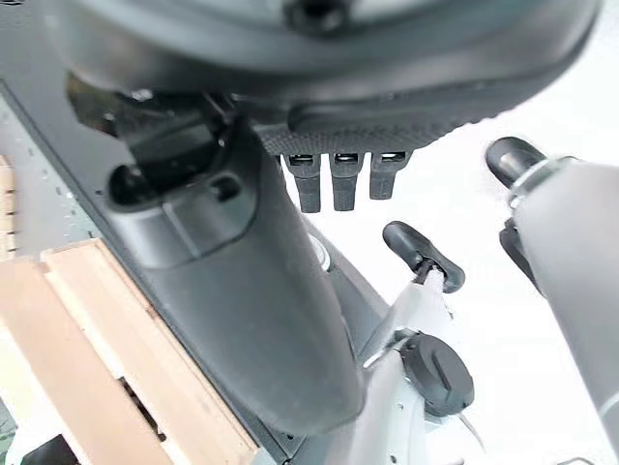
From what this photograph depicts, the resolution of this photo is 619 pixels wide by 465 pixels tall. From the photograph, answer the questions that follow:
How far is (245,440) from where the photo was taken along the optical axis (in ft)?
1.26

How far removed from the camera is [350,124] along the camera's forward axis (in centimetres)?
6.6

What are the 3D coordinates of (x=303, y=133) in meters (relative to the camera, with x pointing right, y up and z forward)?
(-0.001, 0.026, 0.072)

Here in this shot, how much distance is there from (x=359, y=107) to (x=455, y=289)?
0.66 metres

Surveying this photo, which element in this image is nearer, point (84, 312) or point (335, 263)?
point (84, 312)

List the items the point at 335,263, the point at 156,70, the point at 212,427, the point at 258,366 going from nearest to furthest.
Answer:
the point at 156,70
the point at 258,366
the point at 212,427
the point at 335,263

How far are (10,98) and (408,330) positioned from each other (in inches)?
30.03

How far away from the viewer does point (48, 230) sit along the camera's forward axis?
507mm

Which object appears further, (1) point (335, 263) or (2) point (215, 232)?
(1) point (335, 263)

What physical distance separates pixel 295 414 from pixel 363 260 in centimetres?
62.2

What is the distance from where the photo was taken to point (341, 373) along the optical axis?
0.09 m

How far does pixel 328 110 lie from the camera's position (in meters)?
0.06

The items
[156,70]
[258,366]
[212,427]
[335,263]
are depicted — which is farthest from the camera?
[335,263]

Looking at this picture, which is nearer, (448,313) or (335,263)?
(448,313)

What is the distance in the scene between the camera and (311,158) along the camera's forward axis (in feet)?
0.44

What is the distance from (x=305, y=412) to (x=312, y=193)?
0.12 m

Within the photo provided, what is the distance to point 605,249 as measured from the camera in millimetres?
183

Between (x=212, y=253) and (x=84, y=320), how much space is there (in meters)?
0.42

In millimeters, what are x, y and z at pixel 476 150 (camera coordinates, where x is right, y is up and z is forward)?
(316, 169, 551)

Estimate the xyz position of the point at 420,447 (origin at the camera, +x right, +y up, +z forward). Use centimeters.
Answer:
(10.2, -18.9, 26.7)

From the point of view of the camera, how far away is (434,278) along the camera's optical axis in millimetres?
582

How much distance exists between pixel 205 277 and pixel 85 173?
0.57 metres

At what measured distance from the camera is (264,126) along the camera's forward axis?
6.9 cm
